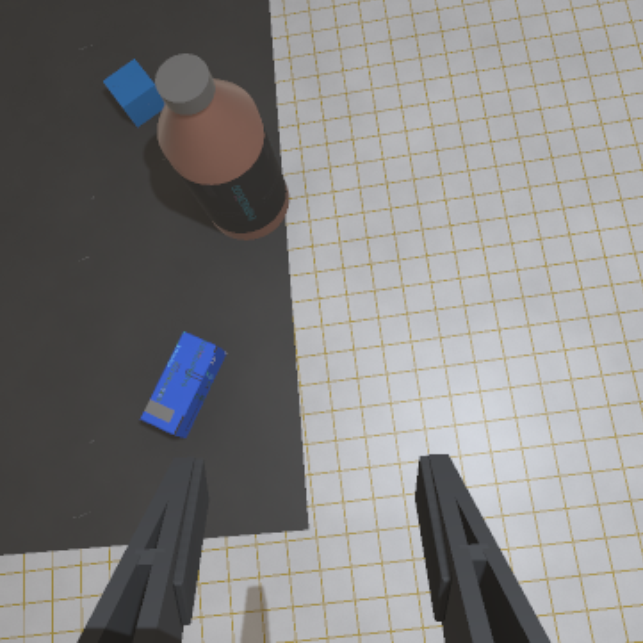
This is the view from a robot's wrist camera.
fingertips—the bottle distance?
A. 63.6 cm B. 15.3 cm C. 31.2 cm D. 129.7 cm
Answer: C.
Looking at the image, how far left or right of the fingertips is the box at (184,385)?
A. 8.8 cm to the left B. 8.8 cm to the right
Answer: A.
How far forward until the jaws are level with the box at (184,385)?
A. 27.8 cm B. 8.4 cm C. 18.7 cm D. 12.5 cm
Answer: A.
